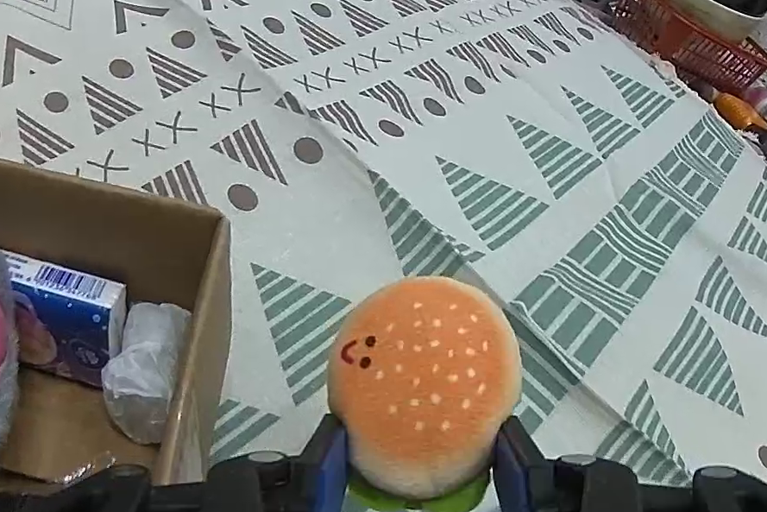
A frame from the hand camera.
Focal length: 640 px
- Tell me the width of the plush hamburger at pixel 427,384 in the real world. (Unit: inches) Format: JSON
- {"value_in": 1.6}
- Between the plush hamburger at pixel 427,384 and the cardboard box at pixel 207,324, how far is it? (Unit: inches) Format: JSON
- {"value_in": 3.0}
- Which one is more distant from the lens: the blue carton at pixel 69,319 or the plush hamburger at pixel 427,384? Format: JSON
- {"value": "blue carton"}
